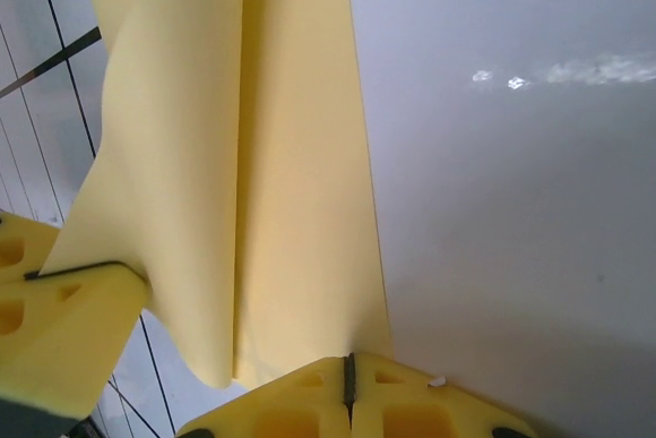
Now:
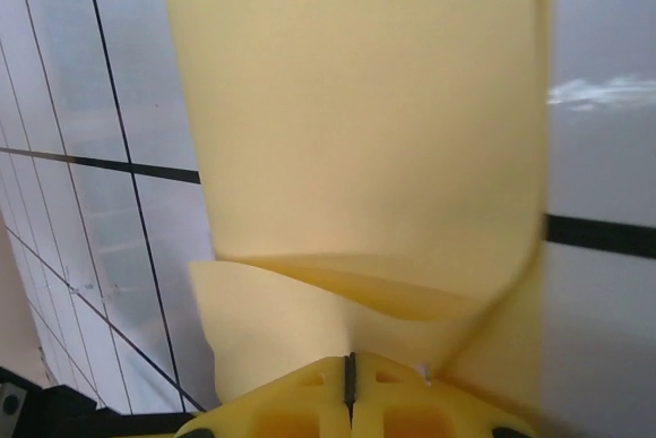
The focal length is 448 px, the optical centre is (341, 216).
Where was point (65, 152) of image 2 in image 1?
[17, 76]
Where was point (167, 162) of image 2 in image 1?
[90, 24]
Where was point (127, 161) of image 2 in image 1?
[61, 48]
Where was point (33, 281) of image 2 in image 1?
hidden
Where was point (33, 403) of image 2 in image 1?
out of view
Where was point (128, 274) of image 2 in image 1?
[79, 182]
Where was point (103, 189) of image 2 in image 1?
[49, 97]
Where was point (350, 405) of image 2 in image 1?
on the gripper
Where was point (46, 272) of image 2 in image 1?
hidden
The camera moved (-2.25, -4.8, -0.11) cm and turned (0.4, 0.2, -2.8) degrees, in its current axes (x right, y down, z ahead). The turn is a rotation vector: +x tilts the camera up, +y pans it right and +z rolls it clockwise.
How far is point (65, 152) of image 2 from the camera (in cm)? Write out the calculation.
Same point in image 1: (17, 76)
Lens distortion: small
Corrected for the turn = (17, 76) rotated by (-0.4, -0.2, 2.8) degrees = (23, 63)
Shift in y = 63 - 152 = -89 px
Pixels from centre = 63 - 216 = -153 px
Depth = (focal length * move down - pixels from centre * move ahead) / shift = (448 * (-4.8) - (-153) * (-0.11)) / (-89) = (-2150.4 - 16.83) / (-89) = -2167.23 / (-89) = 24.4 cm
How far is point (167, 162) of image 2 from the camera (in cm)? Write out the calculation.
Same point in image 1: (90, 24)
Lens distortion: small
Corrected for the turn = (90, 24) rotated by (-0.4, -0.2, 2.8) degrees = (98, 15)
Shift in y = 15 - 162 = -147 px
Pixels from centre = 15 - 216 = -201 px
Depth = (focal length * move down - pixels from centre * move ahead) / shift = (448 * (-4.8) - (-201) * (-0.11)) / (-147) = (-2150.4 - 22.11) / (-147) = -2172.51 / (-147) = 14.8 cm
